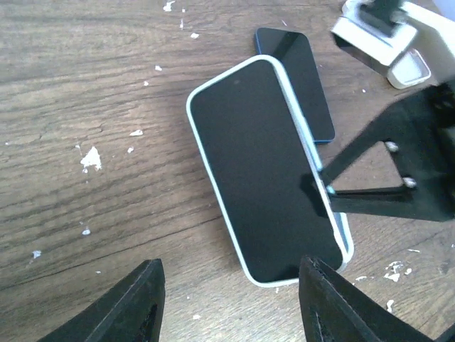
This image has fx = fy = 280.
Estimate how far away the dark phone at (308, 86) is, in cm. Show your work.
Physical size ≈ 13.4 cm
Endpoints: (271, 28), (332, 123)
Size in the image = √((332 - 271)² + (123 - 28)²) = 113 px
Depth = focal length · physical size / size in the image = 280 · 13.4 / 113 = 33.2 cm
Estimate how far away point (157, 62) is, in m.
0.275
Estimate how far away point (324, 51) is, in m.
0.360
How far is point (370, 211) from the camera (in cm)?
16.5
